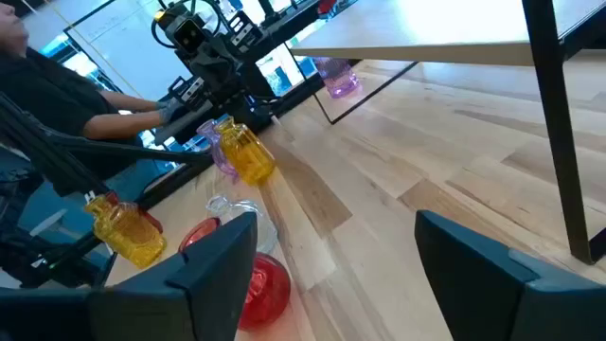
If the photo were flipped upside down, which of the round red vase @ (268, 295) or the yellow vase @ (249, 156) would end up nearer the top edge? The round red vase
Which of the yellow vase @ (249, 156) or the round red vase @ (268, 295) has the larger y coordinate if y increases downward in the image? The round red vase
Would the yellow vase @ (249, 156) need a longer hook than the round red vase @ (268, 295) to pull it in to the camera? Yes
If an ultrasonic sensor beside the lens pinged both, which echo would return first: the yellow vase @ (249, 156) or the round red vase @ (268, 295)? The round red vase
